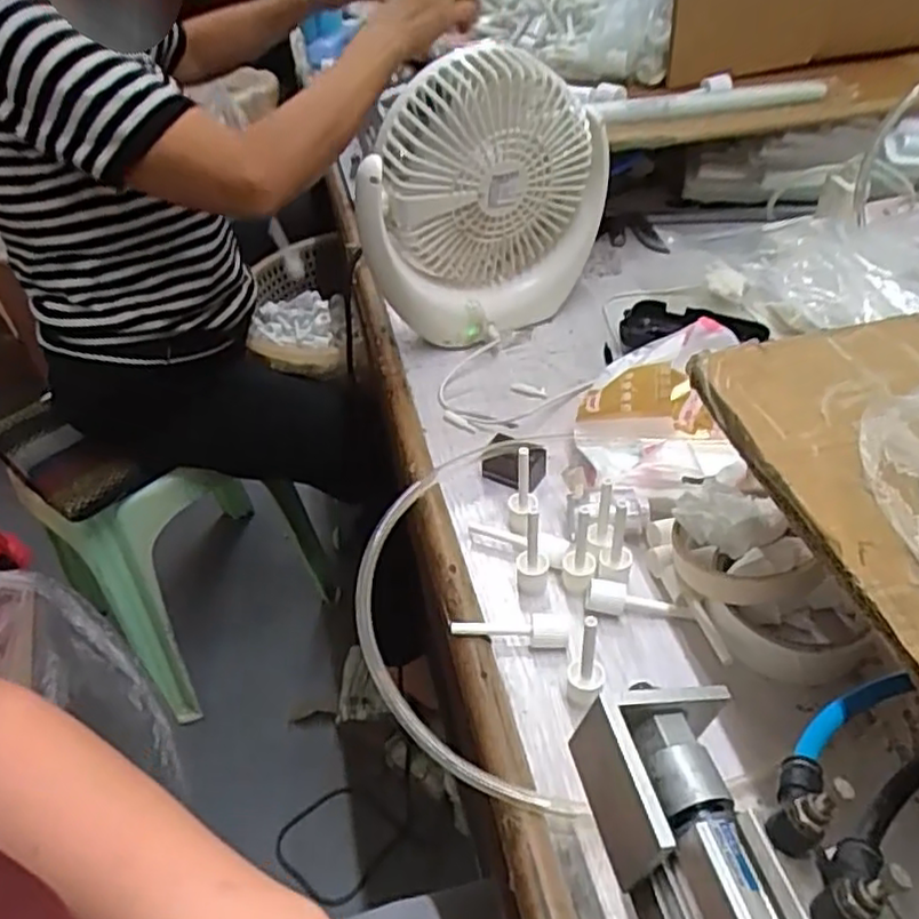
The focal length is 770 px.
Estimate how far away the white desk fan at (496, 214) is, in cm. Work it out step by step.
Edges: (475, 42), (475, 343)
Actual size ≈ 23.5 cm
Size in the image = 343 - 42 = 301 px
Distance = focal length * actual size / size in the image = 770 * 23.5 / 301 = 60.1 cm
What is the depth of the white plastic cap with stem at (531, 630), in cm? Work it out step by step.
Edges: (449, 630), (570, 630)
Actual size ≈ 6.7 cm
Size in the image = 570 - 449 = 121 px
Distance = focal length * actual size / size in the image = 770 * 6.7 / 121 = 42.6 cm
